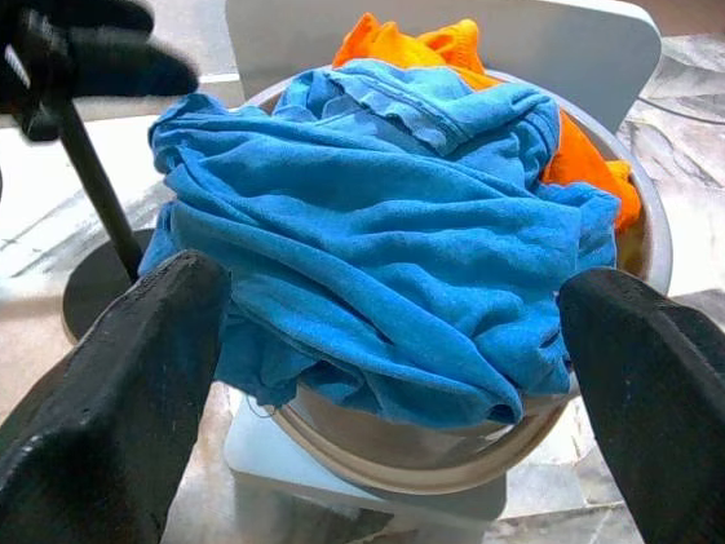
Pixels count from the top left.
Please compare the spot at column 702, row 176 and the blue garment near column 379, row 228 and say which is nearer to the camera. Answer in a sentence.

Of the spot at column 702, row 176 and the blue garment near column 379, row 228, the shallower in depth is the blue garment near column 379, row 228.

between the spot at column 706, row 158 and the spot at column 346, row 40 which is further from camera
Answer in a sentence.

In this photo, of the spot at column 706, row 158 and the spot at column 346, row 40, the more distant one is the spot at column 706, row 158.

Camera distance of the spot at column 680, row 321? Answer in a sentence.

Looking through the camera, the spot at column 680, row 321 is about 0.073 metres away.

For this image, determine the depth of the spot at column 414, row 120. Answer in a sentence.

From the lens, the spot at column 414, row 120 is about 0.270 metres away.

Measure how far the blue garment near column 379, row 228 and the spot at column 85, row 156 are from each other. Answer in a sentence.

A straight line from the blue garment near column 379, row 228 to the spot at column 85, row 156 would be 0.660 metres long.

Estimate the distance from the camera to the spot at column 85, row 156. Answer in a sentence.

Seen from the camera, the spot at column 85, row 156 lies at a depth of 0.748 metres.

